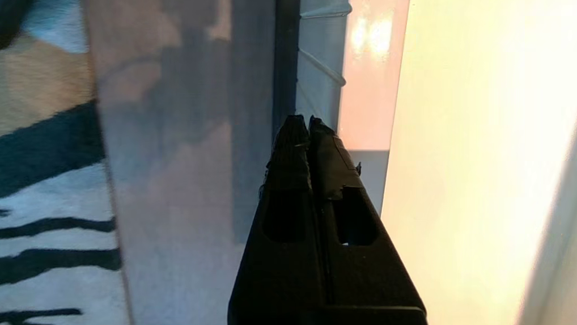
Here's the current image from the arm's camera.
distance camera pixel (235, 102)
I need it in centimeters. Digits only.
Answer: 52.6
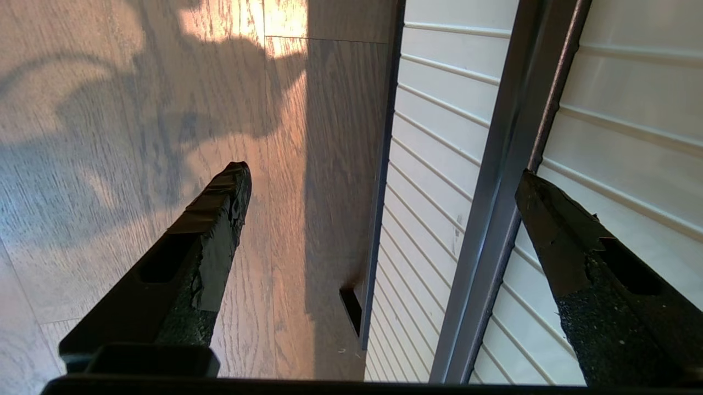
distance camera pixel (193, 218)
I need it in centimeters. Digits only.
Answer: 9.7
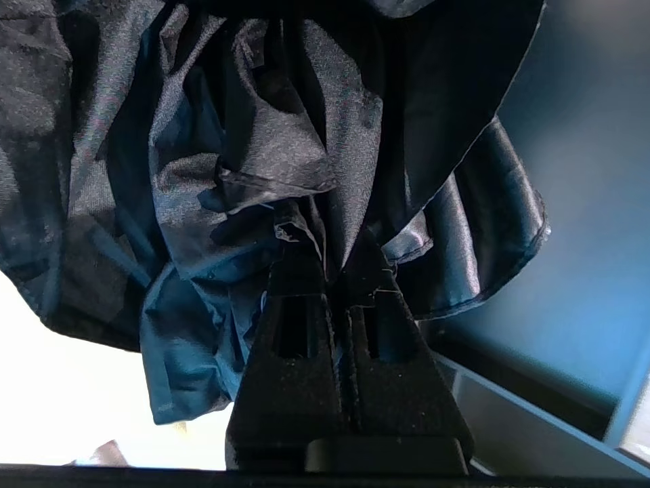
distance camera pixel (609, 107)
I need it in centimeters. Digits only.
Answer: 41.8
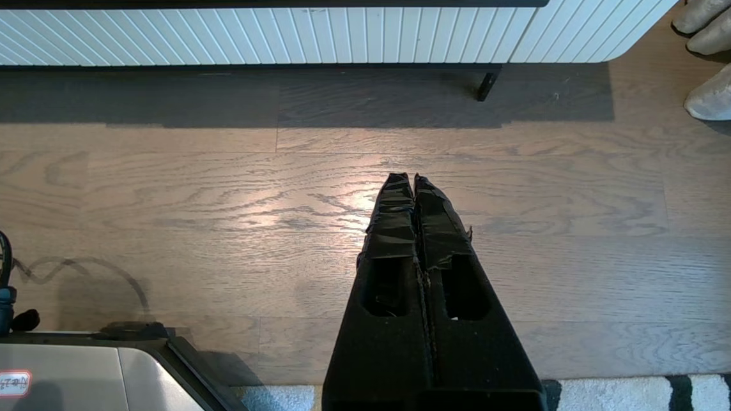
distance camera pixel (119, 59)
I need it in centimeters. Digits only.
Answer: 57.6
